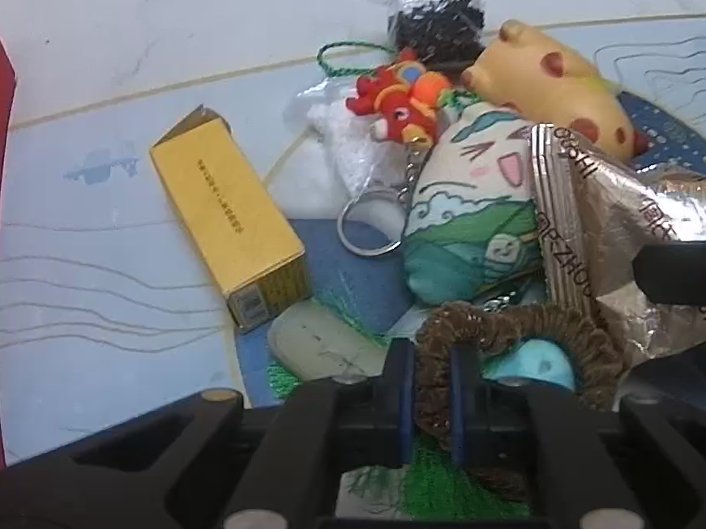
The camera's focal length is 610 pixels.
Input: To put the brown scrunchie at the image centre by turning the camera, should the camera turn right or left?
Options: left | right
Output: right
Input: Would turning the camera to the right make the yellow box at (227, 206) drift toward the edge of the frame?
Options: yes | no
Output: yes
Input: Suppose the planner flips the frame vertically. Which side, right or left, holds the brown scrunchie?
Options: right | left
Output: right
